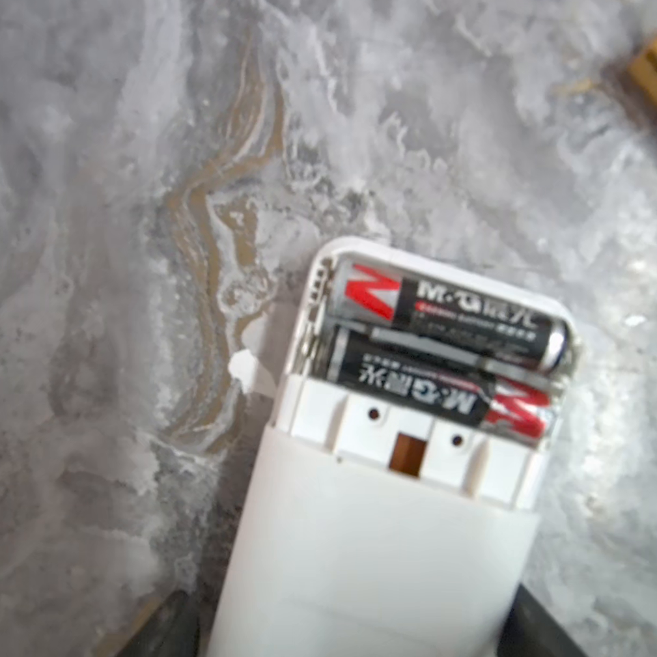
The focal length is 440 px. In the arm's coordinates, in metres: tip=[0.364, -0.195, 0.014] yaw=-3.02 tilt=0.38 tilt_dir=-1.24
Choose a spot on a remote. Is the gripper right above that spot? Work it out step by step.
Remote: at (382, 538)
Going straight down, the gripper lands at: (340, 613)
Error right in the image ≈ 0.008 m
Error up in the image ≈ 0.024 m
Image right, in the arm's axes = (cos(yaw), sin(yaw)) = (cos(-3.02), sin(-3.02)) = (-0.993, -0.121)
Image up, in the arm's axes = (-sin(yaw), cos(yaw)) = (0.121, -0.993)
Move = error right × image right + error up × image up = 0.008 × (-0.993, -0.121) + 0.024 × (0.121, -0.993) = (-0.005, -0.025) m
Goal = tip + move = (0.364, -0.195) + (-0.005, -0.025) = (0.359, -0.220) m
Distance to move = √((-0.005)² + (-0.025)²) = 0.025 m
Lined up (within 0.02 m)? 0.025 ≥ 0.02, so no
